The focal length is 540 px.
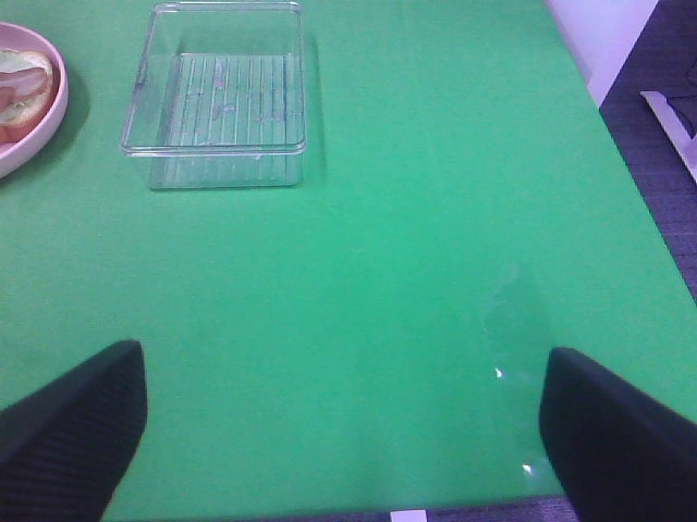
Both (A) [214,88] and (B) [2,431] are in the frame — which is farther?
(A) [214,88]

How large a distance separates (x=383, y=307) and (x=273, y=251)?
0.090 meters

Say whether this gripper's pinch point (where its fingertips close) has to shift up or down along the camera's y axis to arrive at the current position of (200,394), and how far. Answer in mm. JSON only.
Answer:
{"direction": "down", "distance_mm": 62}

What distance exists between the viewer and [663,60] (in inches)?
57.87

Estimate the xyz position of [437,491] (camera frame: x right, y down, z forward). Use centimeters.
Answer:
(5.0, 14.0, 30.9)

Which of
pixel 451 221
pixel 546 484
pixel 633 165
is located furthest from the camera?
pixel 633 165

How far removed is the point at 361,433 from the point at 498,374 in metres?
0.097

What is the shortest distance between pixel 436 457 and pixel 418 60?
0.373 m

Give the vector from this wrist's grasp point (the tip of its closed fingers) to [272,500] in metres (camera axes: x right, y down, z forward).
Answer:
(-0.042, 0.111, 0.182)

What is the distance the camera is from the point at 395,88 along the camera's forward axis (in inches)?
20.03

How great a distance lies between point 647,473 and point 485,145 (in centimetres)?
41.0

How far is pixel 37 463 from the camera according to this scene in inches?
3.08

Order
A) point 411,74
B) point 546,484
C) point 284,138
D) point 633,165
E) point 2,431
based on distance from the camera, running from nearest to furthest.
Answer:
point 2,431
point 546,484
point 284,138
point 411,74
point 633,165

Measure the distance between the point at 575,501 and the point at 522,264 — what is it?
12.08 inches

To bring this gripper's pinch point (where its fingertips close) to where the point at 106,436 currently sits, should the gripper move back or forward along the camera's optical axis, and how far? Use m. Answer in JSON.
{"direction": "back", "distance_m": 0.020}

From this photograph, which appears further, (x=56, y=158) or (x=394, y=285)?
(x=56, y=158)

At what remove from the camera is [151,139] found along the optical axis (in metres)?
0.450

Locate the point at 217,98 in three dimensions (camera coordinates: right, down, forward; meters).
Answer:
(-0.117, -0.129, 0.489)

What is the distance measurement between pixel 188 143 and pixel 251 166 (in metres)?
0.077

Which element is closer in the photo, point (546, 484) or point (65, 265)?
point (546, 484)

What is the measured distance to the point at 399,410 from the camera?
33.4 centimetres

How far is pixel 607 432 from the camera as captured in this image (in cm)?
9.7

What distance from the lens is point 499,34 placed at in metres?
0.568

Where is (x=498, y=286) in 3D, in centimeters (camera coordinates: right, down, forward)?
(10.7, 3.2, 39.0)

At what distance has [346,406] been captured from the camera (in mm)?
334

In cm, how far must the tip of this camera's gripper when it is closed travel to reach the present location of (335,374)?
23.1

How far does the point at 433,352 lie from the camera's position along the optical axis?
14.08 inches
